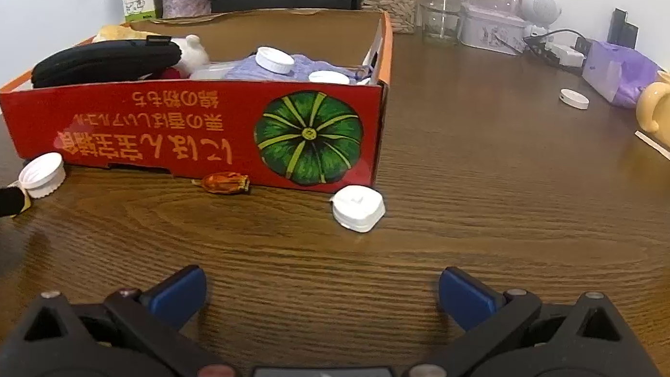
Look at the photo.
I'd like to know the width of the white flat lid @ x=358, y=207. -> 0.029 metres
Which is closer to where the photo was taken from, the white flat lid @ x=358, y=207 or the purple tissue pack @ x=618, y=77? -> the white flat lid
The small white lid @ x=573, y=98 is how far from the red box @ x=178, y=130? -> 0.424 metres
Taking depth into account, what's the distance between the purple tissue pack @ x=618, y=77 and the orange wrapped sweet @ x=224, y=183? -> 0.508 metres
